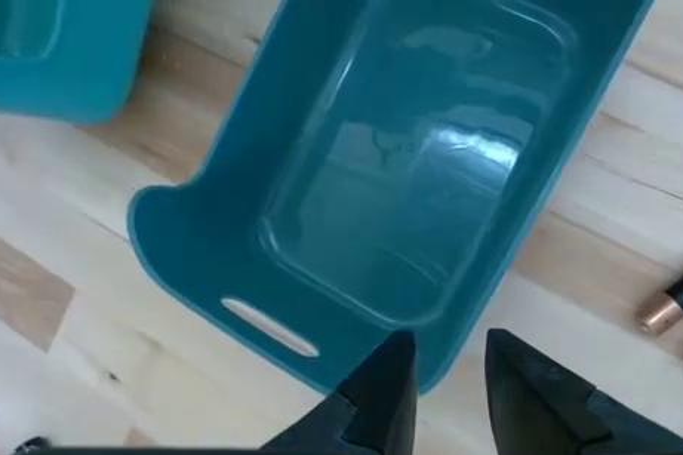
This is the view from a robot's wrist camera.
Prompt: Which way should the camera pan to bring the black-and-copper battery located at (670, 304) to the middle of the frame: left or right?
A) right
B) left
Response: A

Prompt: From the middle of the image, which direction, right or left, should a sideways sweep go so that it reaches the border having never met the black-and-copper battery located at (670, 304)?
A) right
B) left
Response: B

